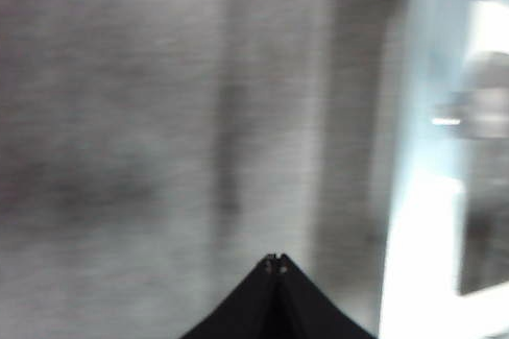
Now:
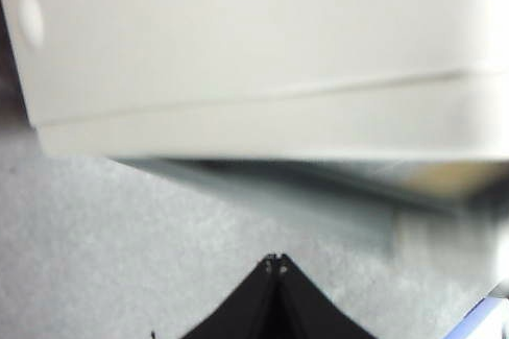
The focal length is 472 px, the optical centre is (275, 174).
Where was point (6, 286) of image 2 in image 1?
[266, 111]
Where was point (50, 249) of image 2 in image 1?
[315, 87]
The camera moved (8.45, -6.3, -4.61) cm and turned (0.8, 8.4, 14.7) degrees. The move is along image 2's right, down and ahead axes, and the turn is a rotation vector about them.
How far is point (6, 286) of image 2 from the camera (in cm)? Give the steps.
In image 1: (266, 111)
Lens distortion: small
With the camera's turn undone = (266, 111) rotated by (-0.8, -8.4, -14.7) degrees = (182, 130)
Disparity in x = 182 − 6 = 176 px
Pixels from centre = 182 − 275 = -93 px
Depth = (focal length × move right − pixels from centre × move ahead) ÷ disparity = (472 × 8.45 − (-93) × (-4.61)) ÷ 176 = (3988.4 − 428.73) ÷ 176 = 3559.67 ÷ 176 = 20.2 cm
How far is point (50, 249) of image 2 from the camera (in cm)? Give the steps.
In image 1: (315, 87)
Lens distortion: small
With the camera's turn undone = (315, 87) rotated by (-0.8, -8.4, -14.7) degrees = (224, 95)
Disparity in x = 224 − 50 = 174 px
Pixels from centre = 224 − 275 = -51 px
Depth = (focal length × move right − pixels from centre × move ahead) ÷ disparity = (472 × 8.45 − (-51) × (-4.61)) ÷ 174 = (3988.4 − 235.11) ÷ 174 = 3753.29 ÷ 174 = 21.6 cm
